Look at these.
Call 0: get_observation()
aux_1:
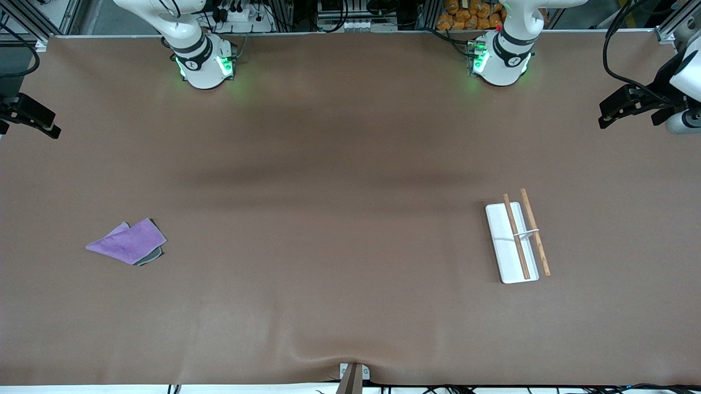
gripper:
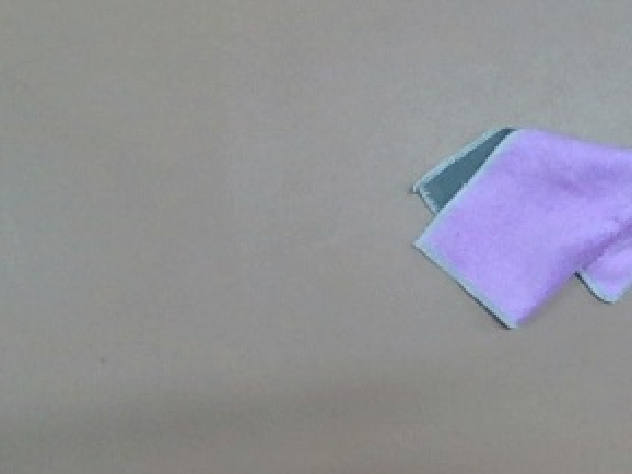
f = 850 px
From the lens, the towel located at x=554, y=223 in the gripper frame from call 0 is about 0.615 m away.
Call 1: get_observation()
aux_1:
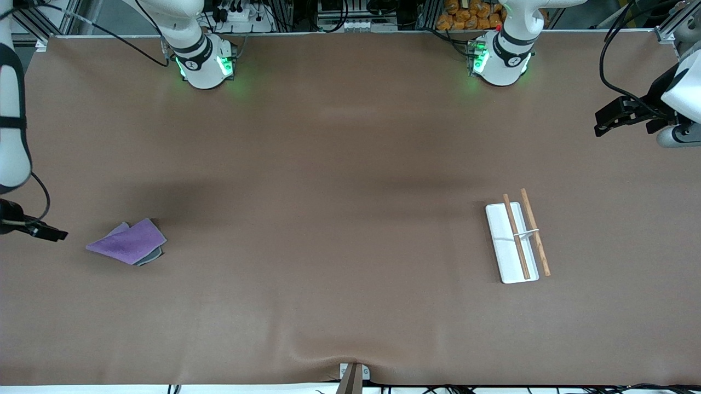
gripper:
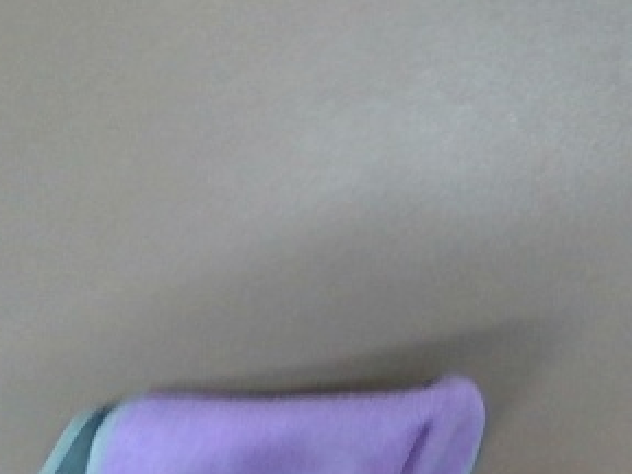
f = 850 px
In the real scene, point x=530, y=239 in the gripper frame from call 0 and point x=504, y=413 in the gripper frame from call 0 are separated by 0.134 m, point to point.
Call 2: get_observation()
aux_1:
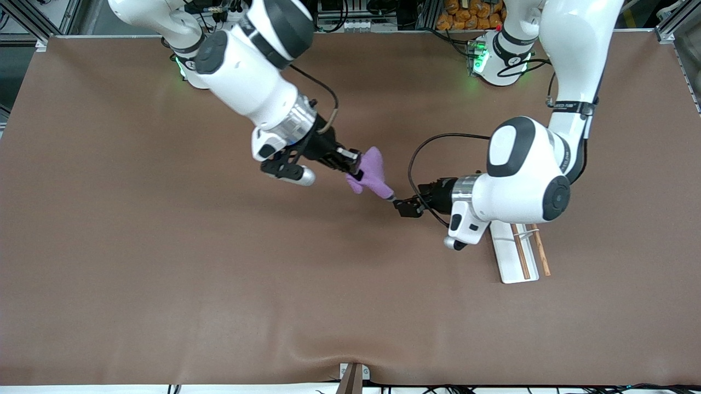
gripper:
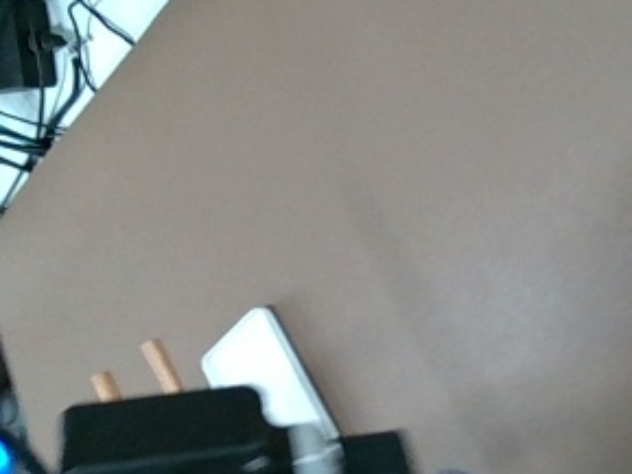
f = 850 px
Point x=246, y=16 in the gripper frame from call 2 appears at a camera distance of 0.679 m.
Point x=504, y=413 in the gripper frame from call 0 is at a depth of 0.619 m.
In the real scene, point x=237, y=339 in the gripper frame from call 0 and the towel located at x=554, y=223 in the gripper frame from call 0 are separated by 0.252 m, point to point.
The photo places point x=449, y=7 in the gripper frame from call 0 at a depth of 0.633 m.
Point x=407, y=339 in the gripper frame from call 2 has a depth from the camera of 0.599 m.
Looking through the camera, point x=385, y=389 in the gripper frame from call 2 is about 0.619 m away.
